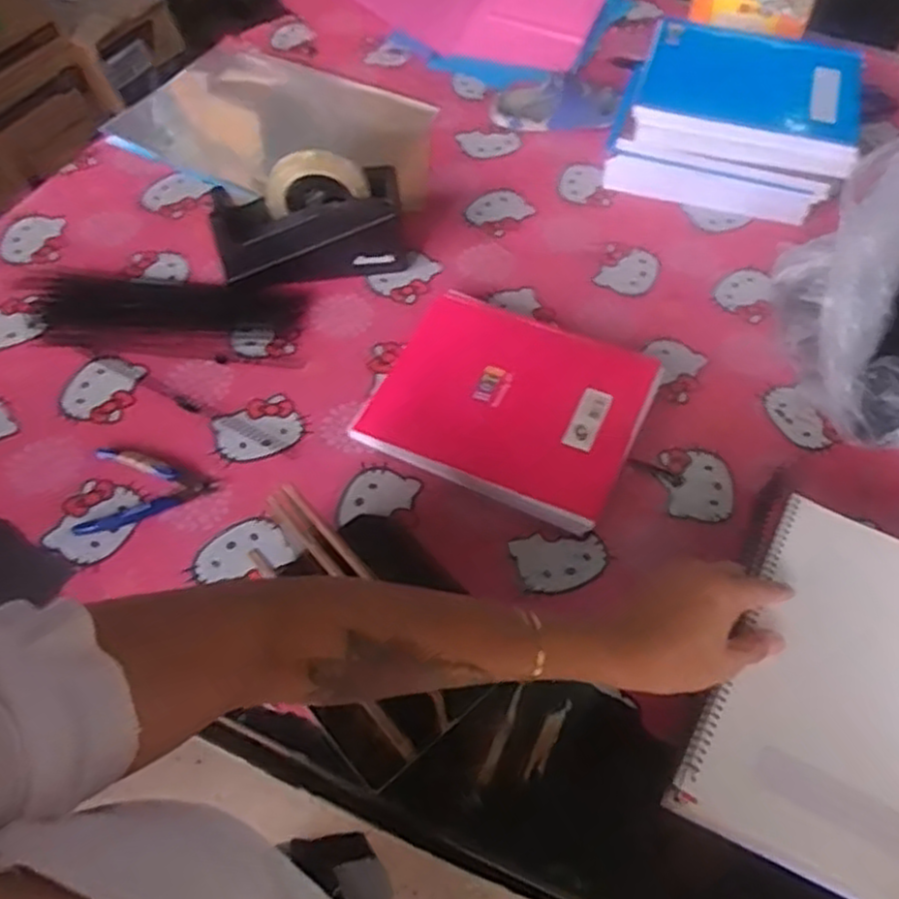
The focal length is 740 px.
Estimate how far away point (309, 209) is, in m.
0.769
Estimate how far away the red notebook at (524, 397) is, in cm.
74.7
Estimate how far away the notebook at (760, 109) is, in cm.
90.1
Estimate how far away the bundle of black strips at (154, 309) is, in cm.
81.0
